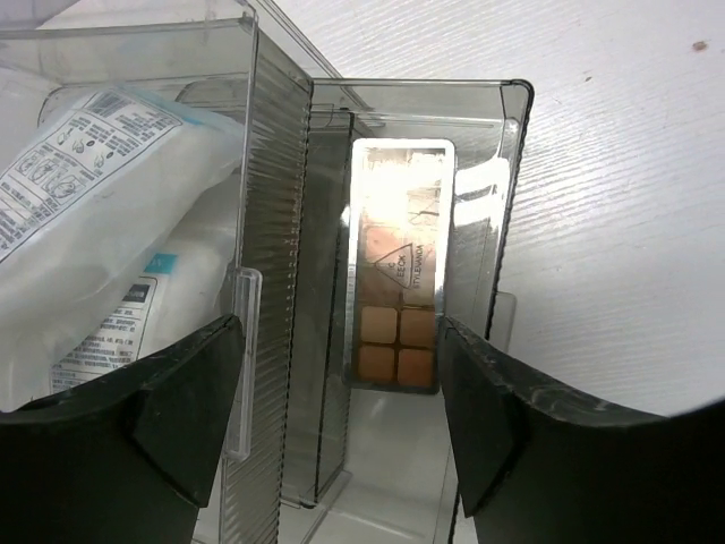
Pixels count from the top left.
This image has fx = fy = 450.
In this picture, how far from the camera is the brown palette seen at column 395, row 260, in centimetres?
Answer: 22.4 centimetres.
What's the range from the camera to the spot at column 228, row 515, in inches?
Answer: 6.9 inches.
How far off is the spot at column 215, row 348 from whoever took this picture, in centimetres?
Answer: 12.3 centimetres.
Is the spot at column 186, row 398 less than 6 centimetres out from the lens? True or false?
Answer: False.
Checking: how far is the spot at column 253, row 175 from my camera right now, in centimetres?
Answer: 16.2 centimetres.
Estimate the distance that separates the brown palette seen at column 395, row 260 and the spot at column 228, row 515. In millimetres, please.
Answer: 134 millimetres.
